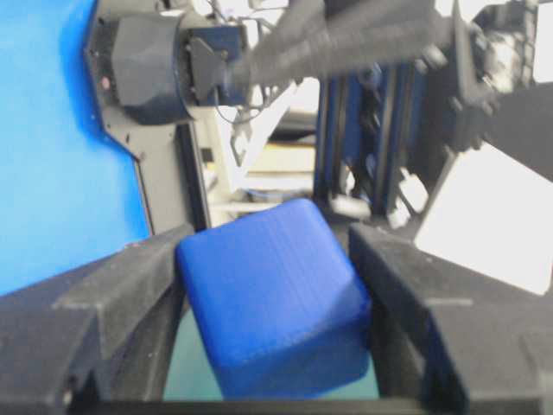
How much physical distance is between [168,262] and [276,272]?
26mm

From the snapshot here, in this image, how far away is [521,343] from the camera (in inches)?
3.12

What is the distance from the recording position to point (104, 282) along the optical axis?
105 mm

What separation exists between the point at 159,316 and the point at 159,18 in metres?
0.50

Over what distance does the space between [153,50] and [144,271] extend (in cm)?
48.8

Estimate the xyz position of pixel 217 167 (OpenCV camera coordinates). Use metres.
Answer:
(-0.098, -0.085, 0.998)

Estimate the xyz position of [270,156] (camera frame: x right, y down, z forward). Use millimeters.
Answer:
(-6, -221, 2108)

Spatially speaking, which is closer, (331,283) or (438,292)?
(438,292)

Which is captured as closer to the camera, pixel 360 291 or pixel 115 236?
pixel 360 291

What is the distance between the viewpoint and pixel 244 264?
0.14 metres

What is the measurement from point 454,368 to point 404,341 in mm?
41

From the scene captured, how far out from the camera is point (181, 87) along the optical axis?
0.58m

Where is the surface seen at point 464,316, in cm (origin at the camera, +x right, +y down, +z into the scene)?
(3.0, 1.6, 8.7)

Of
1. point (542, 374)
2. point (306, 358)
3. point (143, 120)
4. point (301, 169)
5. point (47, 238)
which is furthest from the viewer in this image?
point (301, 169)

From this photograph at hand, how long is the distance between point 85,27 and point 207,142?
1.437 feet

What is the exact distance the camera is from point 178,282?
0.486 feet

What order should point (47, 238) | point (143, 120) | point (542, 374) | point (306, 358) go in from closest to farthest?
point (542, 374)
point (306, 358)
point (47, 238)
point (143, 120)

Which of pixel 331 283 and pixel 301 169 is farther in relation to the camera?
pixel 301 169

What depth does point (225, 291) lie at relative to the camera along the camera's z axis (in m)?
0.13

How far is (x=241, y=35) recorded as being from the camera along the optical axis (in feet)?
1.86

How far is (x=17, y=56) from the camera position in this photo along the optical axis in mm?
478

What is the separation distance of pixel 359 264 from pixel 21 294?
0.08 meters

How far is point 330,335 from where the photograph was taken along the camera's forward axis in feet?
0.41
